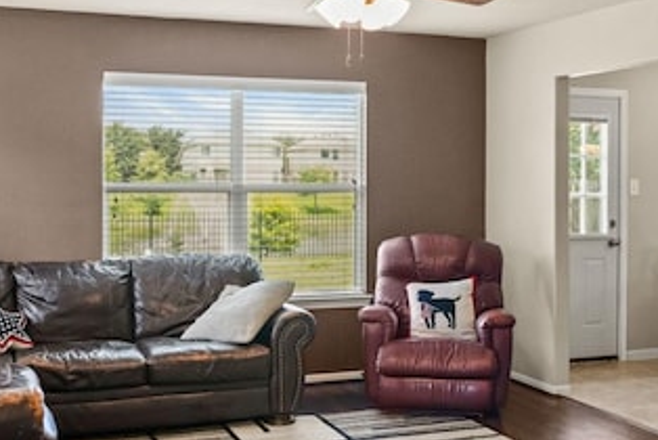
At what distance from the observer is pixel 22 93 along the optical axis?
6159 mm

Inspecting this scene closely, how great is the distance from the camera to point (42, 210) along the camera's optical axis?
622 cm

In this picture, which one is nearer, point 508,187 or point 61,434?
point 61,434

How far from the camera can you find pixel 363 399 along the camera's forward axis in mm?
6243

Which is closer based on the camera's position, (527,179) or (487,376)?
(487,376)

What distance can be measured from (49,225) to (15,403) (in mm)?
2924

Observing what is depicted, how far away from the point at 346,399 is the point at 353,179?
159 centimetres

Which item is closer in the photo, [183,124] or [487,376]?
[487,376]

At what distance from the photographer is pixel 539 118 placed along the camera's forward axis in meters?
6.63

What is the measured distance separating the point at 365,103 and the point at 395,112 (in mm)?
217

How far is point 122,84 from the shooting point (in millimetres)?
6433

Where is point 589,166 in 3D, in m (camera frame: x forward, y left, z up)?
(7.73, -1.98, 0.40)

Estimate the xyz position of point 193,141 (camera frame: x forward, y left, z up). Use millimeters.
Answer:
(6622, 868, 501)

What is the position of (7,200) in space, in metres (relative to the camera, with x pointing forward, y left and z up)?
(6.15, 1.92, 0.12)

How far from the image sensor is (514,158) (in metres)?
6.94

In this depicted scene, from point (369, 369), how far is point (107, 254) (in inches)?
72.0

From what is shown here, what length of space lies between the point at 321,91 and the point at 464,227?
1395 mm

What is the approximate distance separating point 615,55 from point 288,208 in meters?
2.33

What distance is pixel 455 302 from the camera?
6.10 metres

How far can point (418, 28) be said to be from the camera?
6.82 metres

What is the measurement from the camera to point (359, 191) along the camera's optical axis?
7.04 m
